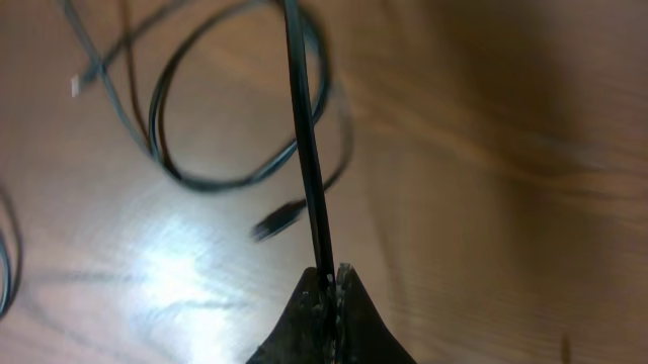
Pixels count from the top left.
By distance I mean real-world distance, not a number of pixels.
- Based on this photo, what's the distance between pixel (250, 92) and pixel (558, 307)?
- 35.6 centimetres.
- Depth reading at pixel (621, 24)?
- 29.7 centimetres.
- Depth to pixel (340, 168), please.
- 28.0 centimetres.
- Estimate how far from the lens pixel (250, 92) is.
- 26.4 centimetres.
